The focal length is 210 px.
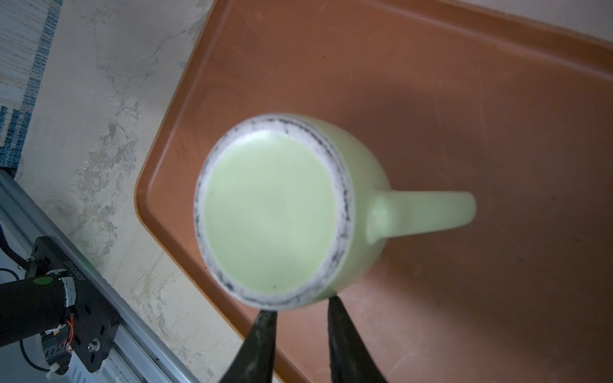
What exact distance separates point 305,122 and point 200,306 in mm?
217

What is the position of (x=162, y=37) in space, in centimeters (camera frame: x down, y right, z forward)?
(-16.5, -16.3, 25.1)

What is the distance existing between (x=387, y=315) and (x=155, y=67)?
0.331 m

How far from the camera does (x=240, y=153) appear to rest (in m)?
0.073

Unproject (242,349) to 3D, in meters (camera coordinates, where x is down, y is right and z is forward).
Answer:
(0.046, -0.018, 0.066)

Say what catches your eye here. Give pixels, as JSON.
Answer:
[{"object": "unglazed white foot ring", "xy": [343, 212]}, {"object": "handle", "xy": [428, 214]}]

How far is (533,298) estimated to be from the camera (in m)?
0.121

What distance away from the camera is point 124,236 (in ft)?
0.839

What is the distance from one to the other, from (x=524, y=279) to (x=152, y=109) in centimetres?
35.3

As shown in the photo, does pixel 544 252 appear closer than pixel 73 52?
Yes

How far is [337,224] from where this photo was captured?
60 millimetres

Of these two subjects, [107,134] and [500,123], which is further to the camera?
[107,134]

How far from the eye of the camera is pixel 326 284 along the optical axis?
0.198 feet

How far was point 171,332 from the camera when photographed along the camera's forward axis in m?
0.222

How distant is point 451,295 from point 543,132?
104 mm

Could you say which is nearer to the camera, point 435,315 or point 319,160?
point 319,160

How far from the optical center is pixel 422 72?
0.148 m

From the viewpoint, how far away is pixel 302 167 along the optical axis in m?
0.065
